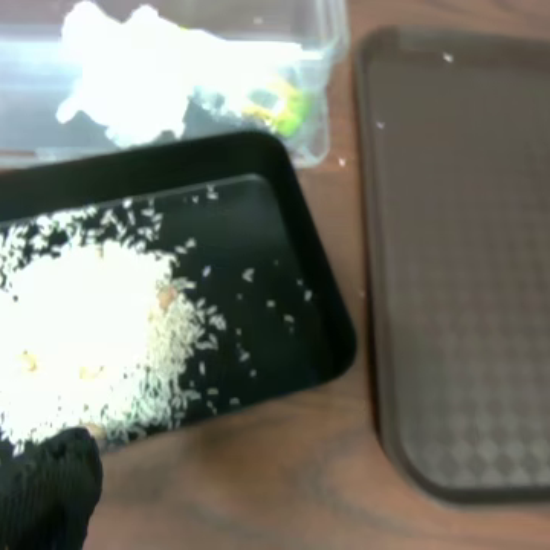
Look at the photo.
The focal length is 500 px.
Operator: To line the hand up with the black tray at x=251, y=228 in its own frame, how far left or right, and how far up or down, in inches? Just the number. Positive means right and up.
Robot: -2.2, -2.1
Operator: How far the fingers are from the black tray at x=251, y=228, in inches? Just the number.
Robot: 10.9
